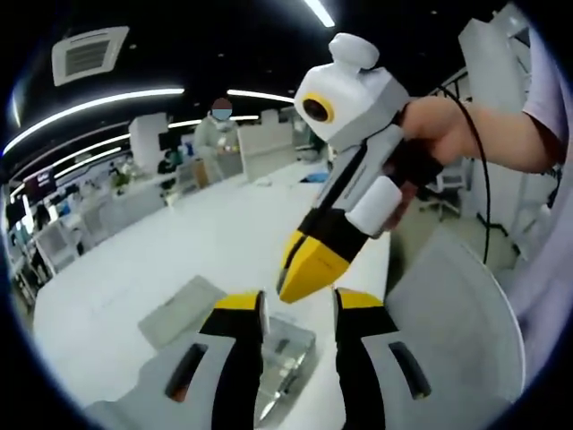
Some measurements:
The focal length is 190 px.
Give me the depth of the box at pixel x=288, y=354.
The box at pixel x=288, y=354 sits about 18.4 cm away.
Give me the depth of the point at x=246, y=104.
The point at x=246, y=104 sits about 485.9 cm away.
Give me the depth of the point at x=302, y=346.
The point at x=302, y=346 sits about 19.3 cm away.
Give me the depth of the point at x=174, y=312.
The point at x=174, y=312 sits about 23.0 cm away.
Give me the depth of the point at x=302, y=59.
The point at x=302, y=59 sits about 344.3 cm away.
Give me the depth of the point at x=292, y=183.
The point at x=292, y=183 sits about 110.5 cm away.
